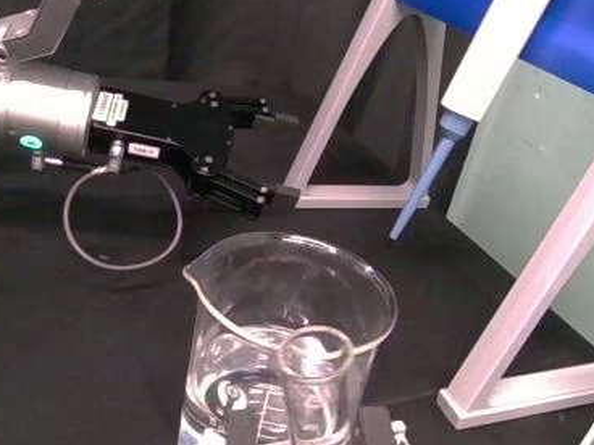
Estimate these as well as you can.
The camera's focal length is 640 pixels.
Operator: depth of the spot at (233,207)
Round it. Tell me briefly.
Robot: The camera is 43 centimeters from the spot at (233,207).
Operator: depth of the spot at (386,220)
Round it. Tell me briefly.
Robot: The camera is 63 centimeters from the spot at (386,220).
Operator: depth of the spot at (188,118)
Round it. Tell me briefly.
Robot: The camera is 44 centimeters from the spot at (188,118).
Operator: depth of the spot at (73,382)
Round it. Tell me briefly.
Robot: The camera is 36 centimeters from the spot at (73,382).
Operator: depth of the spot at (86,212)
Round it. Tell me briefly.
Robot: The camera is 52 centimeters from the spot at (86,212).
Operator: depth of the spot at (4,133)
Round it. Tell me briefly.
Robot: The camera is 40 centimeters from the spot at (4,133).
